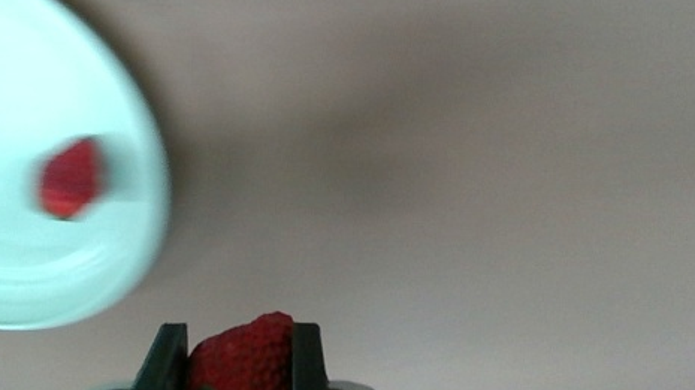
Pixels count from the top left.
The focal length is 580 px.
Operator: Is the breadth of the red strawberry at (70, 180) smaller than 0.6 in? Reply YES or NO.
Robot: NO
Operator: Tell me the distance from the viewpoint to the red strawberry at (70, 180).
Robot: 25.9 cm
